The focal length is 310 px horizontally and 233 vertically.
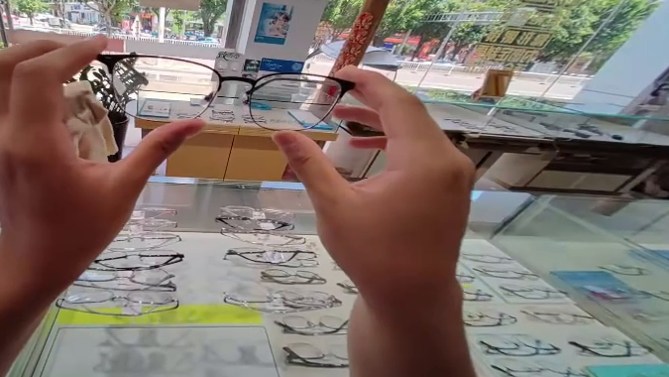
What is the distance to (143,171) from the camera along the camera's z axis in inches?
5.55

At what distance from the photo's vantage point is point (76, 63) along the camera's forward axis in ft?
0.32

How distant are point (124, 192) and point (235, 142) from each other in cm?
179.6

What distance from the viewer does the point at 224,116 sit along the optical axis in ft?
5.74

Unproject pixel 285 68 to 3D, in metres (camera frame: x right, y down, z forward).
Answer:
(-0.281, -1.062, 2.025)

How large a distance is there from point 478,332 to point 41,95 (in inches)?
36.67

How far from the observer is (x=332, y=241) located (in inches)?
7.21

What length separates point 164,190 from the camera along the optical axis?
6.679 ft

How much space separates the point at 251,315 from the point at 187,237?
0.849 ft

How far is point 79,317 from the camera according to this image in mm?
460

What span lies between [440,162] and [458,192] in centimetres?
2.2

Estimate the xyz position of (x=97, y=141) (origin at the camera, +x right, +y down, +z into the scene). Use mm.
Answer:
(-134, -34, 146)

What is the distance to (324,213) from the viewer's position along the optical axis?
0.591 ft

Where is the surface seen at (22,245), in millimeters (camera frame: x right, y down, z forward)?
(-143, 41, 110)

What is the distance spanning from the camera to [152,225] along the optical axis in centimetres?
48.0

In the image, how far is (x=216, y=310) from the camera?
1.992 feet
